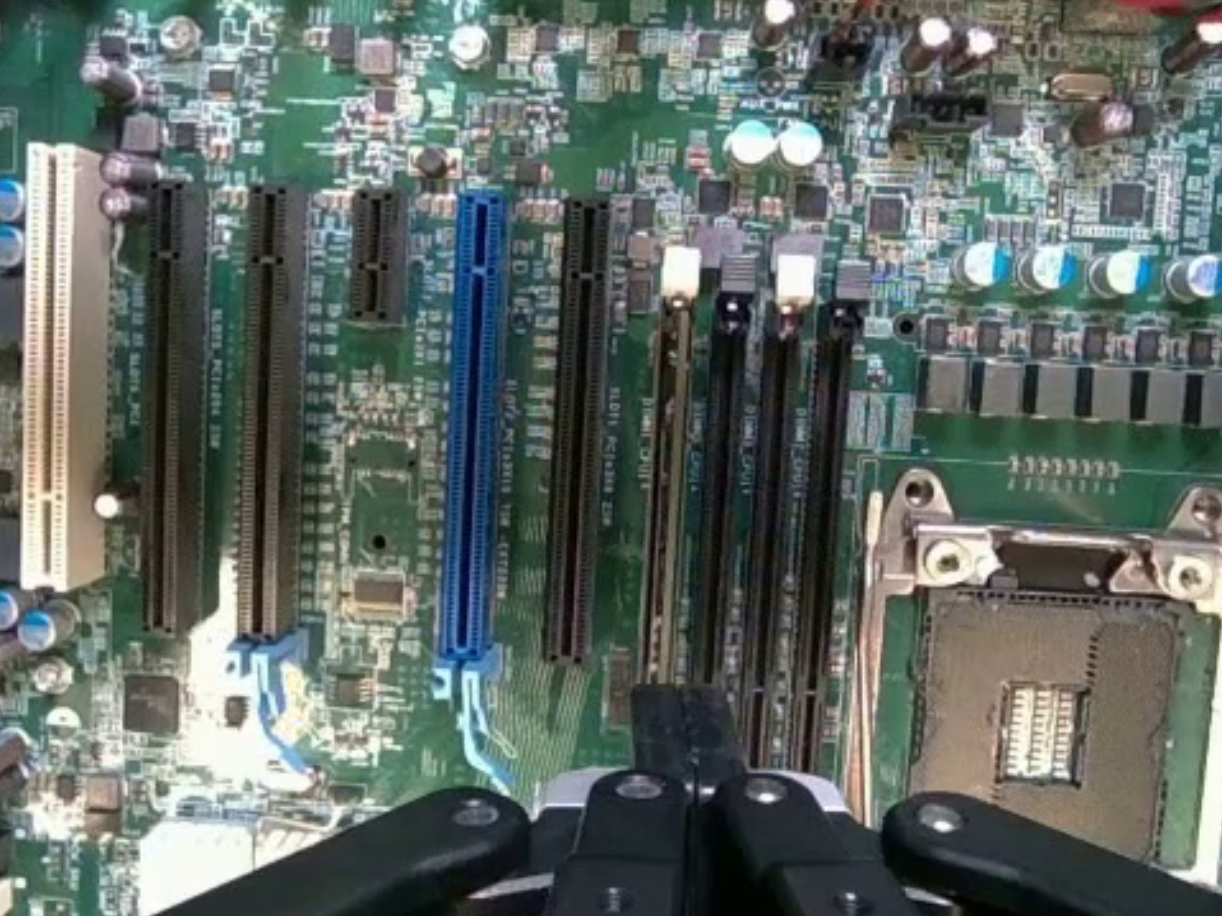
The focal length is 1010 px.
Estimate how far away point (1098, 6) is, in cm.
18.2
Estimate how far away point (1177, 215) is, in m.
0.191
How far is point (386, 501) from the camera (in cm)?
20.2
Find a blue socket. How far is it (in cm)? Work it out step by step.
Location: (470, 419)
Edges: (464, 667), (484, 190)
Apparent span = sqrt((484 - 464)^2 + (667 - 190)^2) = 477 px
Actual span ≈ 9.1 cm
Depth = focal length * actual span / apparent span = 1010 * 9.1 / 477 = 19.3 cm
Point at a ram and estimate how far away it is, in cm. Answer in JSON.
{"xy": [669, 473], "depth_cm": 19.7}
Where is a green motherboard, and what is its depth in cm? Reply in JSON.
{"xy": [394, 493], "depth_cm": 20.2}
